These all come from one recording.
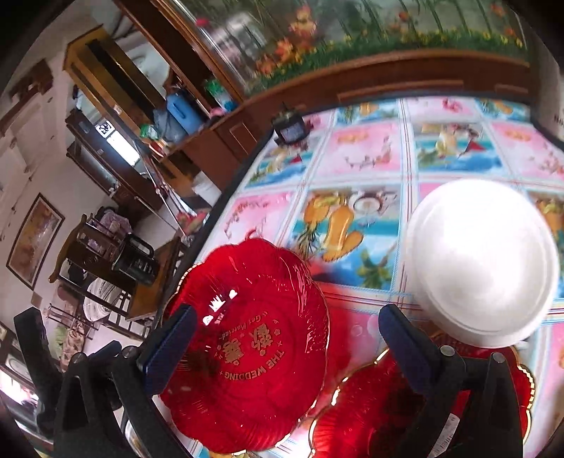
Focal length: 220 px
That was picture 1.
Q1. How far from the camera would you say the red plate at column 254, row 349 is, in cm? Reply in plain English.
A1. The depth is 19.0cm.

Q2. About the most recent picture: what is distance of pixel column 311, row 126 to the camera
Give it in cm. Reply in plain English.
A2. Maybe 39.9cm.

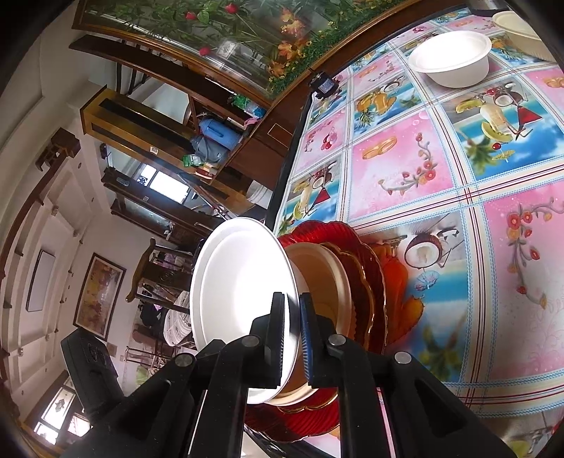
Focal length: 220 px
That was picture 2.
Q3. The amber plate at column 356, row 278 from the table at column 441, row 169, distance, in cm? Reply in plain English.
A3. It's about 12.9cm.

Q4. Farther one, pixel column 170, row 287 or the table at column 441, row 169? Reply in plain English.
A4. Pixel column 170, row 287 is farther.

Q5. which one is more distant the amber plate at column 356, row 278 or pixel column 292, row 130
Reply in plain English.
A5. It's pixel column 292, row 130.

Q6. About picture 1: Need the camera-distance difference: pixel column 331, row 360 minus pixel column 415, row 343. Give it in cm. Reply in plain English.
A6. It's 8.3cm deeper.

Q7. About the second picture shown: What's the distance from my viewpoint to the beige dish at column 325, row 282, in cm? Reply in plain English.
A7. I'd estimate 15.5cm.

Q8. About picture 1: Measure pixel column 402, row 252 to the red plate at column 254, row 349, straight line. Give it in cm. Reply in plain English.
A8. Around 16.5cm.

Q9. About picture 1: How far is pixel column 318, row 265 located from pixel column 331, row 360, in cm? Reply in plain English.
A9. Just about 9.4cm.

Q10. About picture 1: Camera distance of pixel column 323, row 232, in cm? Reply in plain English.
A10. Estimated at 23.1cm.

